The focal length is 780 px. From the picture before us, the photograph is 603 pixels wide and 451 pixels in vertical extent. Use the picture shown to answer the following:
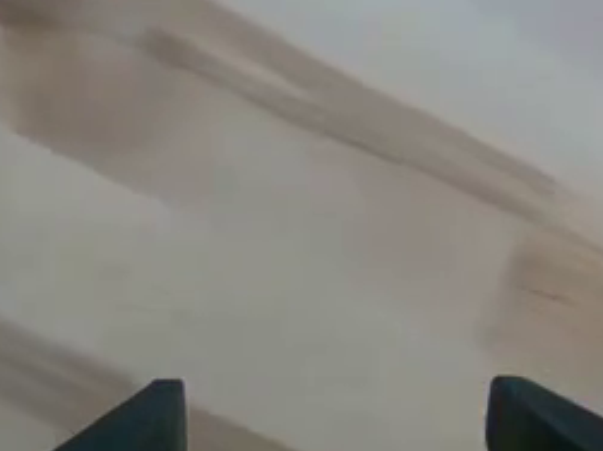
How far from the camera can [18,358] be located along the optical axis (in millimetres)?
191

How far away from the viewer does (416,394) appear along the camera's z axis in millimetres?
205

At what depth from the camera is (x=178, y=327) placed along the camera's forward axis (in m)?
0.199

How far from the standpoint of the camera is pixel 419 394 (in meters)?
0.205

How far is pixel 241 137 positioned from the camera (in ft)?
0.703

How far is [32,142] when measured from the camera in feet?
0.670

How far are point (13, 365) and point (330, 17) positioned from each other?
0.421 ft

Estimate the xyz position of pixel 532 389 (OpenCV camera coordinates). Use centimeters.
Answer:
(3.0, 2.2, 10.1)

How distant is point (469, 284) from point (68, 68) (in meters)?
0.123

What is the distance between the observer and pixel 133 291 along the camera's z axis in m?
0.199

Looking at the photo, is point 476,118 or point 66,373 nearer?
point 66,373

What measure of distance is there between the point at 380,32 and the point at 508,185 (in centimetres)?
5.7

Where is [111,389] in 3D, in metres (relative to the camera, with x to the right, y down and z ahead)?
(-0.048, 0.041, 0.193)

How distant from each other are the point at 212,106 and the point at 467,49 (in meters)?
0.077

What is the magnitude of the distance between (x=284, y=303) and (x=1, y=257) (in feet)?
0.240

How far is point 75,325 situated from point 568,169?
0.473ft

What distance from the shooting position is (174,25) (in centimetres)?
21.9

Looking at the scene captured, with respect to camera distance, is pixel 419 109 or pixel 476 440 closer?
pixel 476 440

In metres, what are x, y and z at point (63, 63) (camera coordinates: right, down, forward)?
(-0.063, -0.043, 0.211)

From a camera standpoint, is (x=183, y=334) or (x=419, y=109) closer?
(x=183, y=334)

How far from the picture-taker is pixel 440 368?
208mm
